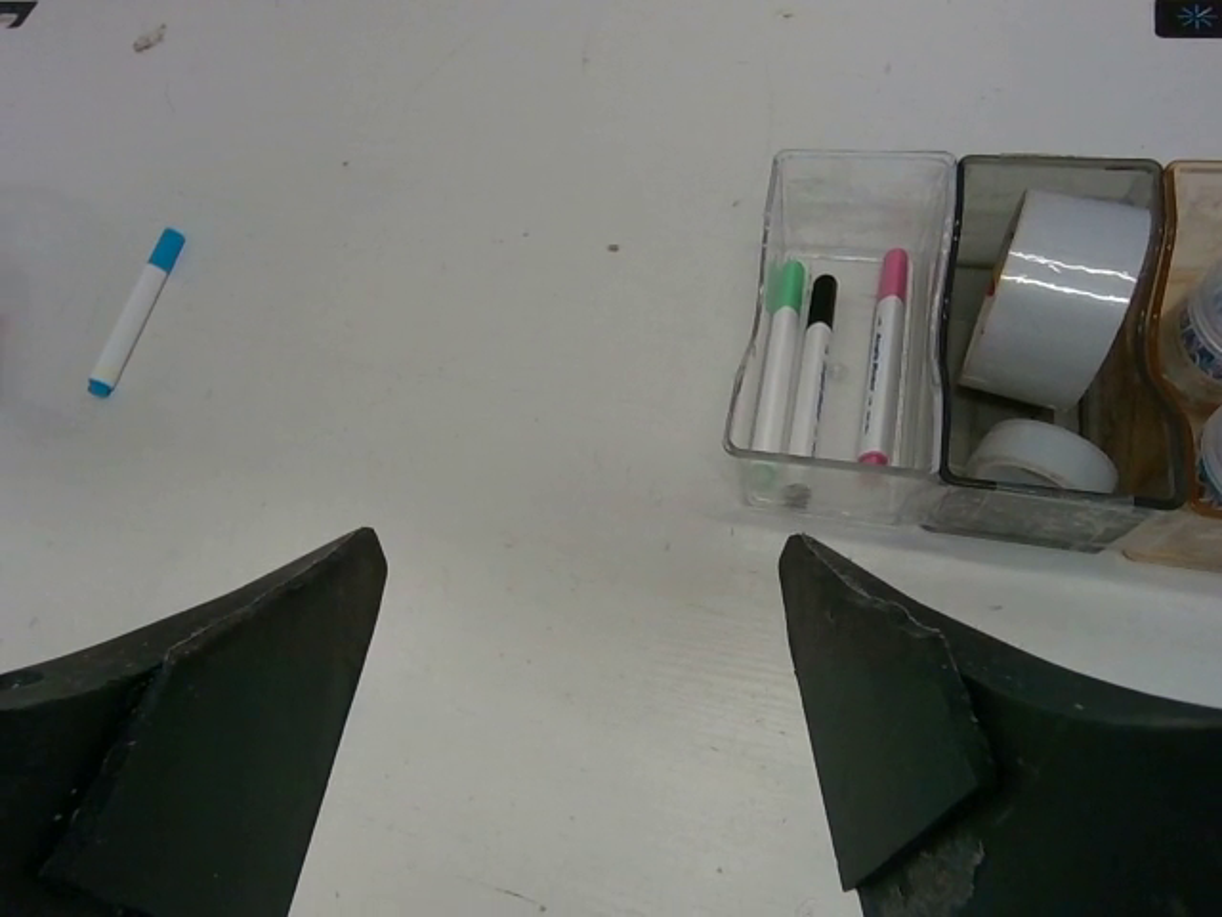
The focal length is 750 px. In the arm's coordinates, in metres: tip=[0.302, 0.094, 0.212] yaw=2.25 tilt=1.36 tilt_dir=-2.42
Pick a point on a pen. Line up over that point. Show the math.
Pen: pixel (808, 405)
Spot straight below the gripper: (684, 710)
Error right in the image ≈ 0.066 m
Error up in the image ≈ 0.134 m
Image right, in the arm's axes = (cos(yaw), sin(yaw)) = (cos(2.25), sin(2.25)) = (-0.628, 0.778)
Image up, in the arm's axes = (-sin(yaw), cos(yaw)) = (-0.778, -0.628)
Move = error right × image right + error up × image up = 0.066 × (-0.628, 0.778) + 0.134 × (-0.778, -0.628) = (-0.146, -0.033) m
New position = tip + move = (0.302, 0.094) + (-0.146, -0.033) = (0.156, 0.061) m
Length of the move = √((-0.146)² + (-0.033)²) = 0.150 m
Already lined up (within 0.02 m)? 0.150 ≥ 0.02, so no
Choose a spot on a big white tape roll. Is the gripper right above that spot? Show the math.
Big white tape roll: pixel (1058, 300)
Spot straight below the gripper: (684, 710)
Error right in the image ≈ 0.154 m
Error up in the image ≈ 0.129 m
Image right, in the arm's axes = (cos(yaw), sin(yaw)) = (cos(2.25), sin(2.25)) = (-0.628, 0.778)
Image up, in the arm's axes = (-sin(yaw), cos(yaw)) = (-0.778, -0.628)
Move = error right × image right + error up × image up = 0.154 × (-0.628, 0.778) + 0.129 × (-0.778, -0.628) = (-0.197, 0.039) m
New position = tip + move = (0.302, 0.094) + (-0.197, 0.039) = (0.105, 0.133) m
Length of the move = √((-0.197)² + 0.039²) = 0.201 m
Lined up (within 0.02 m)? 0.201 ≥ 0.02, so no
